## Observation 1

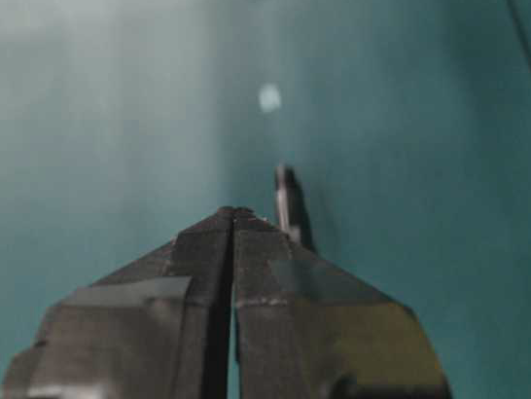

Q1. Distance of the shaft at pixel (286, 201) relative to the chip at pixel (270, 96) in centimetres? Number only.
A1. 6.6

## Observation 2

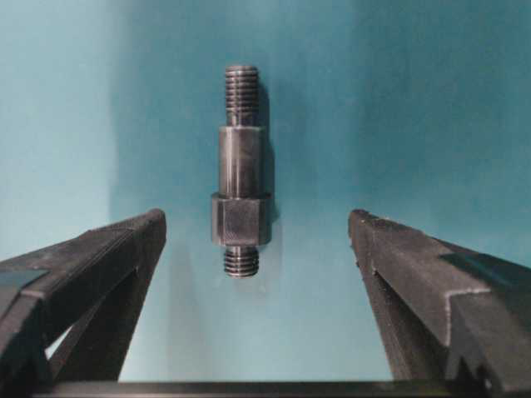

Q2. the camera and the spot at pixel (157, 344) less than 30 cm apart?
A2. Yep

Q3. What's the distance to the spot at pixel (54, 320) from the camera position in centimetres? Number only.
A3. 8.6

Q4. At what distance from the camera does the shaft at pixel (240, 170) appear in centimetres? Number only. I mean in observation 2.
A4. 15.7

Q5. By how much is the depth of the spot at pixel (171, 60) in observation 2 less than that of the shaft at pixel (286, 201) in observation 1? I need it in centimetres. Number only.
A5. 18.4

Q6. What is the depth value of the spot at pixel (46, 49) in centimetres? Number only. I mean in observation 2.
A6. 15.8

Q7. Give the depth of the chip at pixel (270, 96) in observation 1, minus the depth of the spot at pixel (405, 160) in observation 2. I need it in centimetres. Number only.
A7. 19.7

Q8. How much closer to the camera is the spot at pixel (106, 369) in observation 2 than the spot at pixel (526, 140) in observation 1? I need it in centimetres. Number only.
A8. 22.6

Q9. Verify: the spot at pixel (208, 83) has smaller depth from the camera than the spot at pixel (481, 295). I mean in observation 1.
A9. Nope

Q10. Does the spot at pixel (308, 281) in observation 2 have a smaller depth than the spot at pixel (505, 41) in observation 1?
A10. Yep

